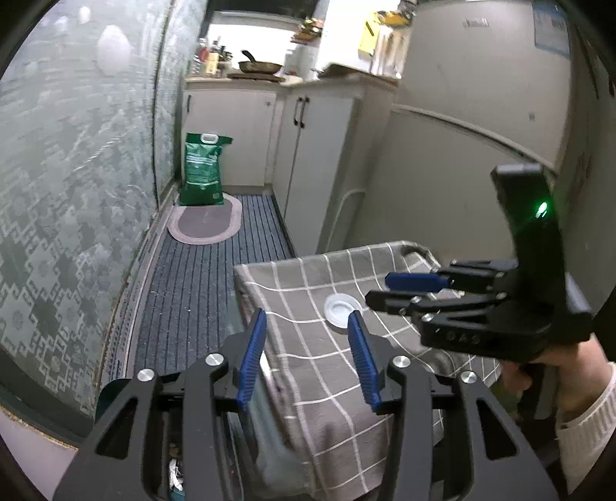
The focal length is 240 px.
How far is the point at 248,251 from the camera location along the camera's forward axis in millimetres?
1019

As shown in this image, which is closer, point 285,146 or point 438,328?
point 438,328

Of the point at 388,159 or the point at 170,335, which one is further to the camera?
the point at 170,335

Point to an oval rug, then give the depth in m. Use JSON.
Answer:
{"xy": [206, 224], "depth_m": 1.123}

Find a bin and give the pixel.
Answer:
(173, 462)

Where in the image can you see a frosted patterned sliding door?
(77, 193)

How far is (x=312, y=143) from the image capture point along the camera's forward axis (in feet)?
2.480

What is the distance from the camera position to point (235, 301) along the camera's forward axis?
0.858 ft

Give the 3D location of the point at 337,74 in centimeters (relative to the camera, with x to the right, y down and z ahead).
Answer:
(8.7, -49.4, 50.5)

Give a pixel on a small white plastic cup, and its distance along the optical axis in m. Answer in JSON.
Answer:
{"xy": [340, 308], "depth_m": 0.251}

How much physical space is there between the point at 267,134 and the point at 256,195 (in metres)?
0.410

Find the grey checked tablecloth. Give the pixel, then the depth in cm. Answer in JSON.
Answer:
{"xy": [308, 370], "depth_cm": 17.4}

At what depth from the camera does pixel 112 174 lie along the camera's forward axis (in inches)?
17.59

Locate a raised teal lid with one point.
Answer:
(111,389)

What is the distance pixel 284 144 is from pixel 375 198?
31.80 inches

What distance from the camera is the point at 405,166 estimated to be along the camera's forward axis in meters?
0.426

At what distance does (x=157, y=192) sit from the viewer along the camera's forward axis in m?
0.860

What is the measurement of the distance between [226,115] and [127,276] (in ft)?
3.305

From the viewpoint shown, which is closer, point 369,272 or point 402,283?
point 402,283

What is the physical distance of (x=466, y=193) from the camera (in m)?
0.291

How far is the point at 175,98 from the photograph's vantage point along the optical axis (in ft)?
3.198

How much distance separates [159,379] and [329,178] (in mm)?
634

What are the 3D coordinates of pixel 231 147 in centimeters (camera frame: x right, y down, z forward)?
(-43.4, -63.5, 124.5)
